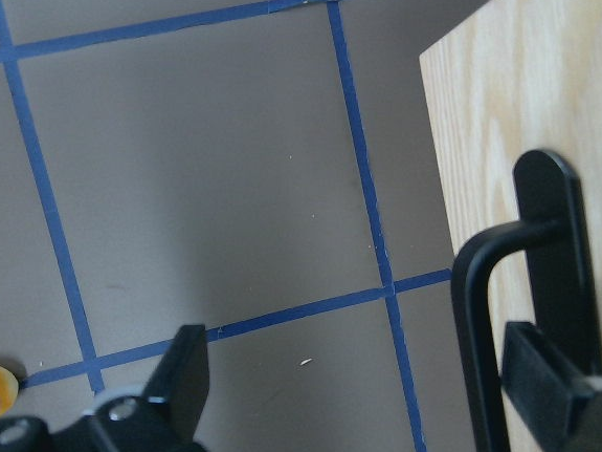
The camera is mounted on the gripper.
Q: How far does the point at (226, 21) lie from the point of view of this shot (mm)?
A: around 370 mm
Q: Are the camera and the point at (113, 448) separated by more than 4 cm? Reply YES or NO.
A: YES
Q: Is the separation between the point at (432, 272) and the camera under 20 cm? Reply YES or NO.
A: NO
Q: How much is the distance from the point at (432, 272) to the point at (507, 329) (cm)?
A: around 27 cm
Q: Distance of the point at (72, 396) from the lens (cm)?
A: around 38 cm
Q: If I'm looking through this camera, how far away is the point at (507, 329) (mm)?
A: around 139 mm
